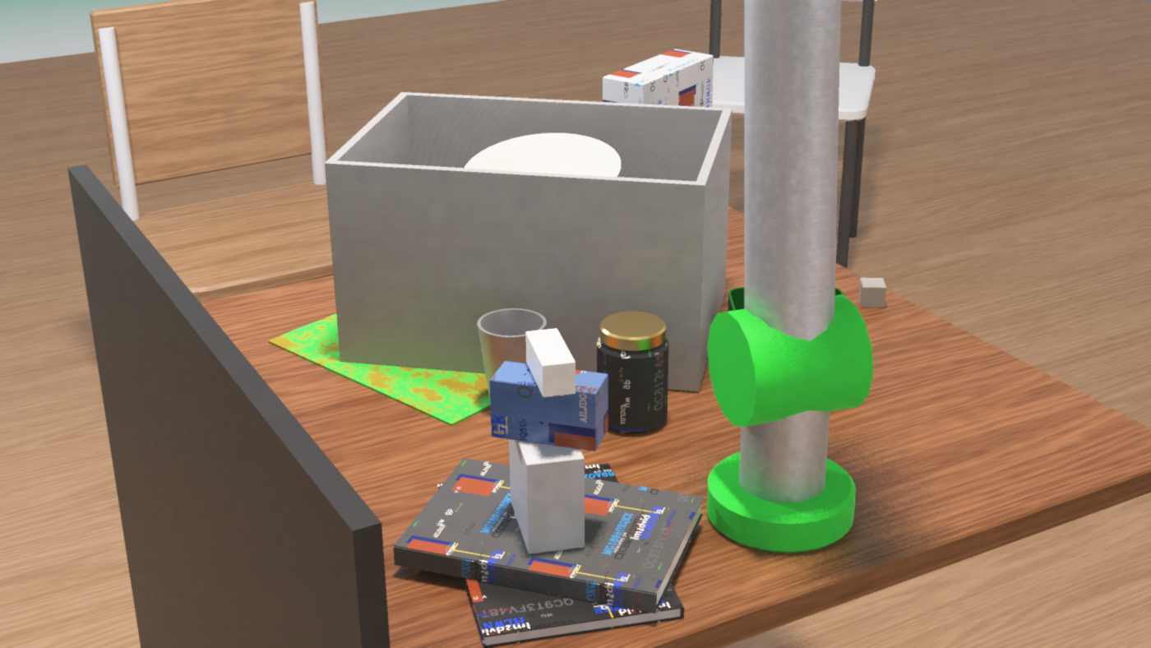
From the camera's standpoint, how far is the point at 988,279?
12.225ft

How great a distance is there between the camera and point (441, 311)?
1548 millimetres

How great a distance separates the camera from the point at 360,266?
1.545 meters

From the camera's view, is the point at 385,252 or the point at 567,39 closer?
the point at 385,252

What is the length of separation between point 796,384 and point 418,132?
27.44 inches

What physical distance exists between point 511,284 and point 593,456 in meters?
0.211

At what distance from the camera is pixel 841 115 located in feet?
11.371

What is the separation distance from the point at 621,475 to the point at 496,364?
0.569 feet

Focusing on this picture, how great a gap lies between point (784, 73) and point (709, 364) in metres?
0.268

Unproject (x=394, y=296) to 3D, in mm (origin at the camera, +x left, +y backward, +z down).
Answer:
(186, -1552, -28)

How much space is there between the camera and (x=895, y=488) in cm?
135.9

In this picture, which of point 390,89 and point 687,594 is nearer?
point 687,594

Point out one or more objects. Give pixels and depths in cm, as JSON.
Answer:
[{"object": "book", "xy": [599, 571], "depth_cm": 118.9}, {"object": "jar", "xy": [635, 371], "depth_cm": 141.9}]

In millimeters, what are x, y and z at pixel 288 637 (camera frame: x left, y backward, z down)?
(223, -1178, 244)

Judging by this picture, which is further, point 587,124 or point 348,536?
point 587,124

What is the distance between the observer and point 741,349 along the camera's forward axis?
1.213m

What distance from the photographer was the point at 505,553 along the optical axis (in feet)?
3.981

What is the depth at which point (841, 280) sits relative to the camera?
5.889 ft
